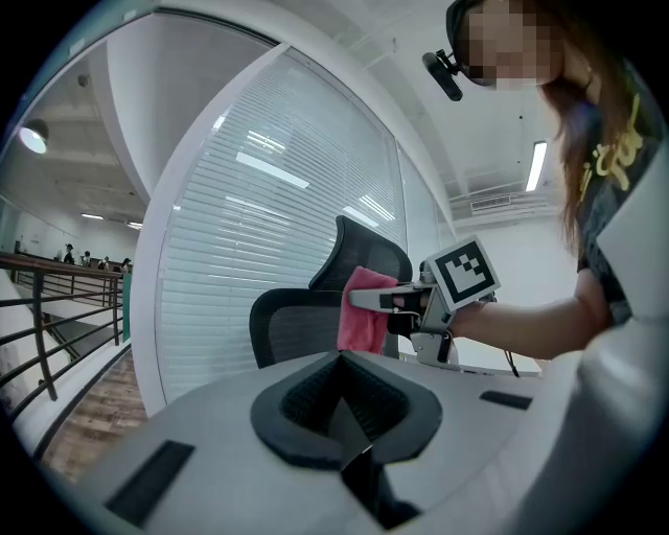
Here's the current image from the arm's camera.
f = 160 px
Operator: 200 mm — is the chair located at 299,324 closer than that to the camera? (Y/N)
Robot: N
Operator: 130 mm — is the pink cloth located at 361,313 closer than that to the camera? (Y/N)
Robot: N
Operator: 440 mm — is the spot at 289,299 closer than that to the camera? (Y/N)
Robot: Y
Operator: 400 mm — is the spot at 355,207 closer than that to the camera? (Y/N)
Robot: N
